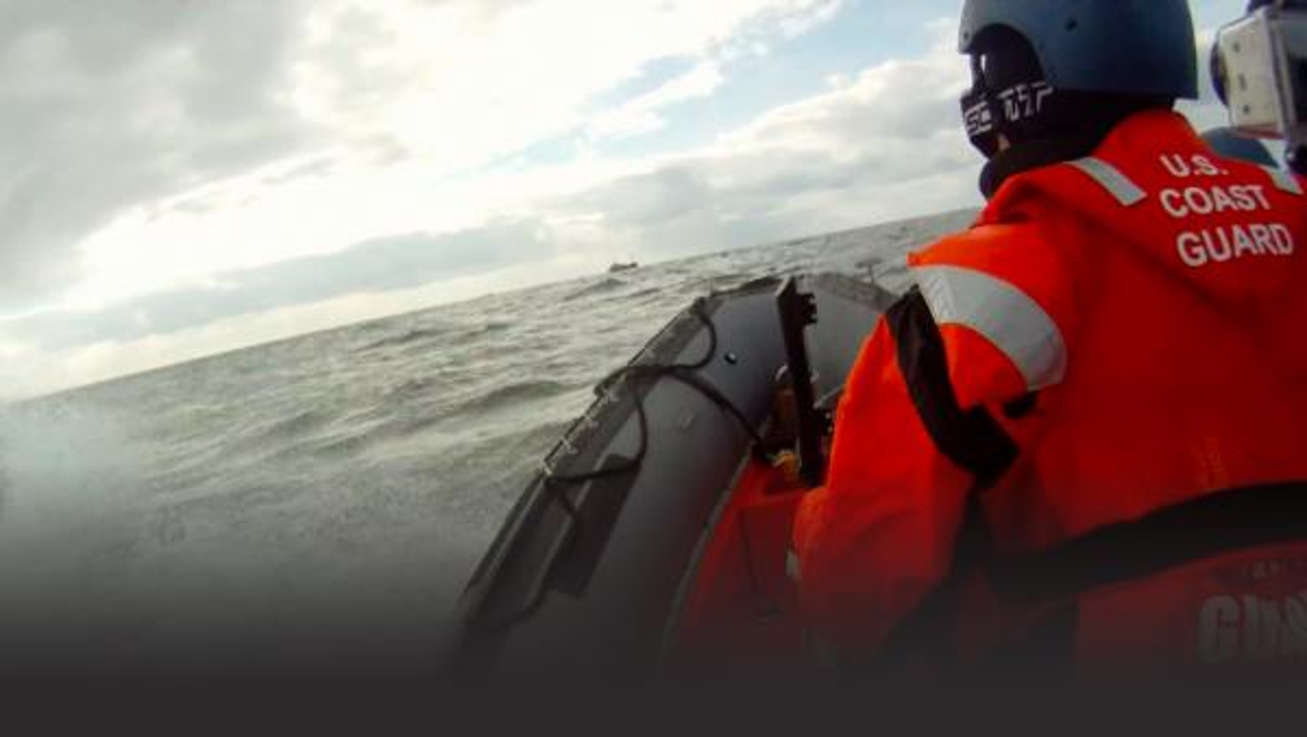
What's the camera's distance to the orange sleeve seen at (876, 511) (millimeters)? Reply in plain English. Looking through the camera, the orange sleeve seen at (876, 511) is about 1440 millimeters away.
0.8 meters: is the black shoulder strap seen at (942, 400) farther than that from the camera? Yes
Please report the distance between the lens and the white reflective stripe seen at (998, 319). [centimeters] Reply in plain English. Along the camera's viewing axis, the white reflective stripe seen at (998, 319) is 128.4 centimeters out.
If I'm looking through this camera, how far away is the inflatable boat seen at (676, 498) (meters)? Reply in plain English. In this image, the depth of the inflatable boat seen at (676, 498) is roughly 2.716 meters.
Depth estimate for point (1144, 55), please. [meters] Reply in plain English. Looking through the camera, point (1144, 55) is about 1.480 meters away.
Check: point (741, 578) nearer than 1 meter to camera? No
